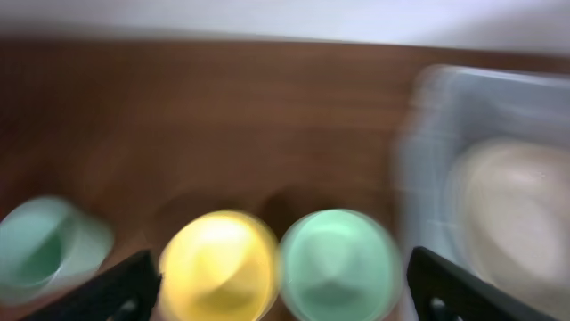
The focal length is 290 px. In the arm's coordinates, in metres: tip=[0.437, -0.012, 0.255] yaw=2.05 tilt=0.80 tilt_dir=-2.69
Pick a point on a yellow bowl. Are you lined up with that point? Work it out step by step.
Yellow bowl: pixel (218, 264)
Spot straight below the gripper: (277, 265)
Error right in the picture ≈ -0.070 m
Error up in the picture ≈ 0.000 m
Picture right, in the arm's axes = (cos(yaw), sin(yaw)) = (cos(2.05), sin(2.05)) = (-0.461, 0.887)
Picture up, in the arm's axes = (-sin(yaw), cos(yaw)) = (-0.887, -0.461)
Move = error right * picture right + error up * picture up = -0.070 * (-0.461, 0.887) + 0.000 * (-0.887, -0.461) = (0.032, -0.062) m
Target = tip + move = (0.437, -0.012) + (0.032, -0.062) = (0.469, -0.074) m
Distance to move = sqrt(0.032^2 + (-0.062)^2) = 0.070 m
Lined up (within 0.02 m)? 0.070 >= 0.02, so no
